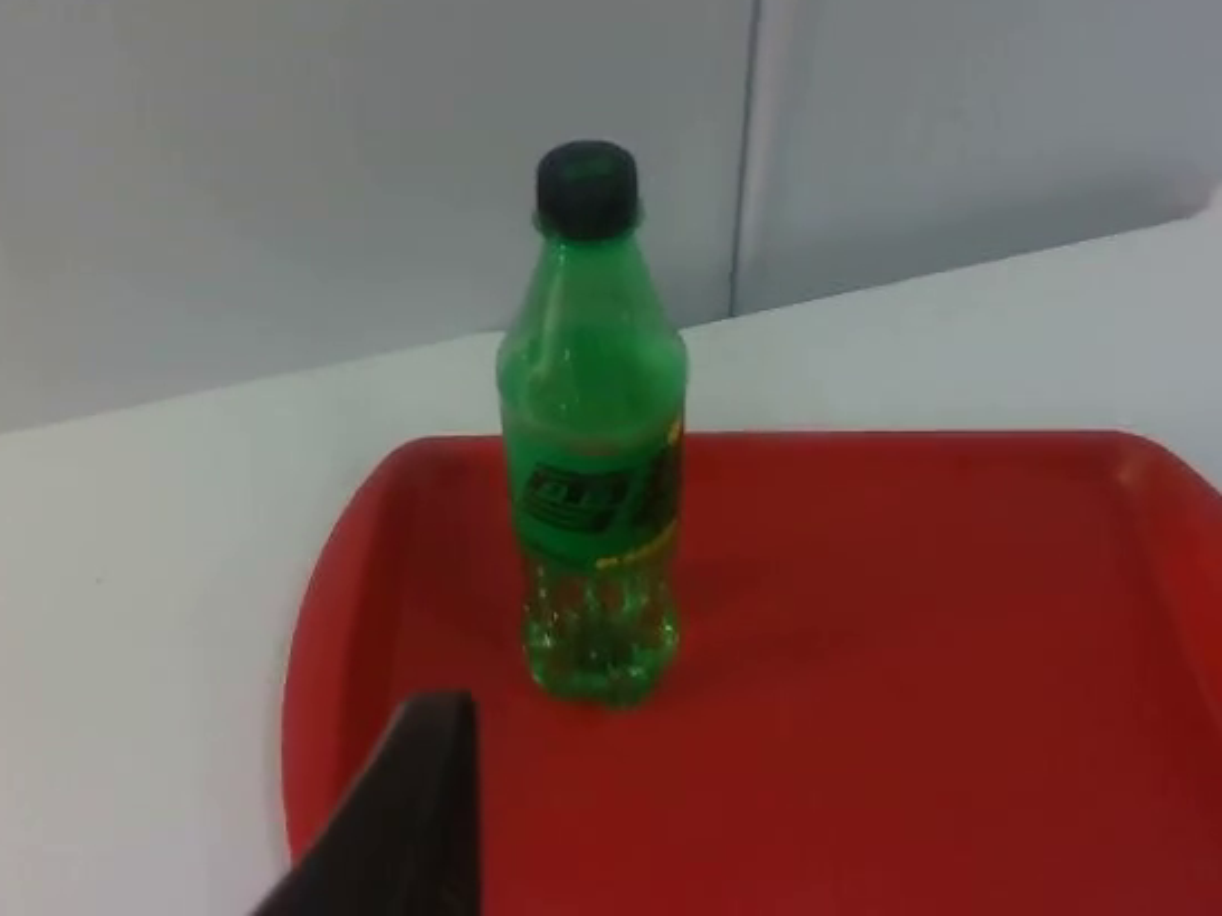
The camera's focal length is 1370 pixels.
Judging by true size rather than image size, which is smaller: the bottle or the cap located at column 588, row 202?
(1) the cap
(2) the bottle
1
Which side of the image would the tray located at column 941, row 693 move toward on its way to the cap located at column 588, row 202, the left or the right?
(1) left
(2) right
1
In the wrist camera's frame, what's the left/right, up/down and forward/back translation from the bottle located at column 588, row 356 to the tray located at column 941, row 693?
(1) 14.1 cm left, 12.5 cm up, 11.6 cm forward
(2) 14.1 cm right, 12.5 cm up, 11.6 cm forward
(3) 14.1 cm left, 12.5 cm down, 11.6 cm forward
(4) 14.1 cm right, 12.5 cm down, 11.6 cm forward
4
Relative to the photo, should the cap located at column 588, row 202 be pushed down or up so it arrives at the bottle?
(1) up
(2) down
2
